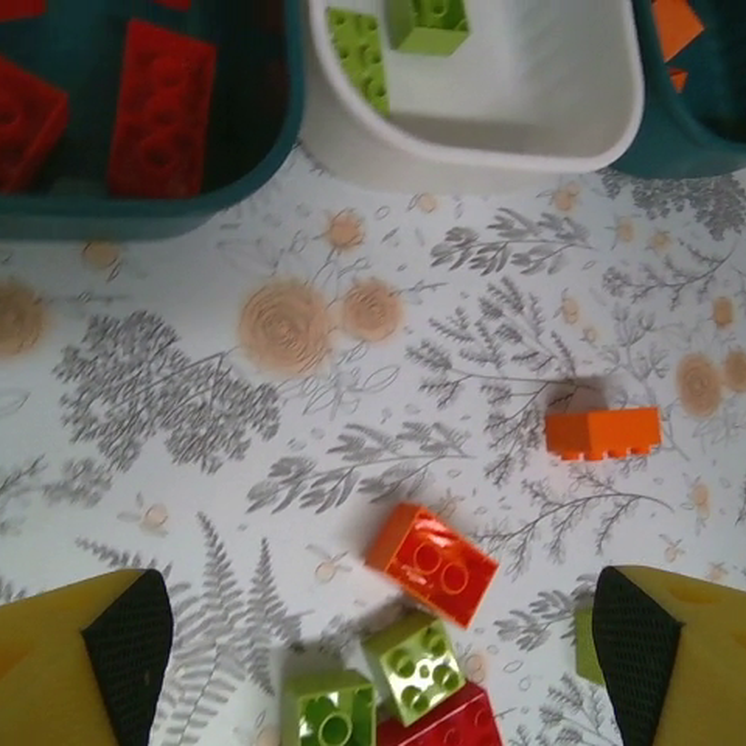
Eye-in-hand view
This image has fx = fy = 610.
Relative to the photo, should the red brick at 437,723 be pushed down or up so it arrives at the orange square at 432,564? up
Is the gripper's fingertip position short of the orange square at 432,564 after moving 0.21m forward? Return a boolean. False
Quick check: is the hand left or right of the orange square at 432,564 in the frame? left
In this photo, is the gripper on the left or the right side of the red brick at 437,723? left
